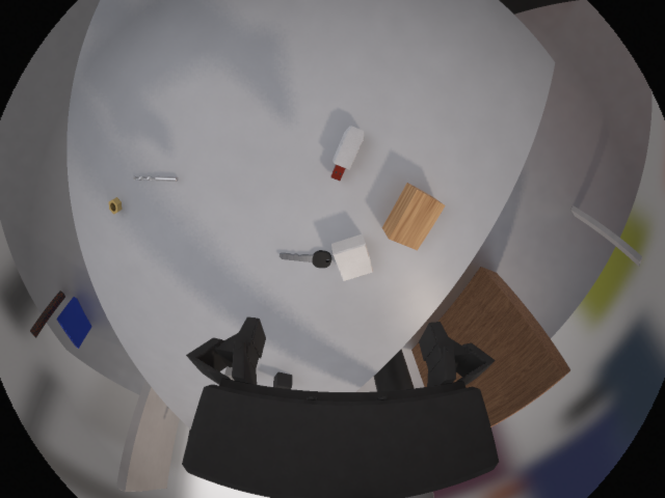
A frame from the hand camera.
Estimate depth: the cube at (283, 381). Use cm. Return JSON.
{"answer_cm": 33}

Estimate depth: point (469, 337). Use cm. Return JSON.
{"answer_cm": 106}

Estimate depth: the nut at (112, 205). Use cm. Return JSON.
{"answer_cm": 16}

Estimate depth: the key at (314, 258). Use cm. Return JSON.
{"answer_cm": 22}

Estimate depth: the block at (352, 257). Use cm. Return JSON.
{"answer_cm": 20}

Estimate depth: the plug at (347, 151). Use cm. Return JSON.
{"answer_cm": 16}

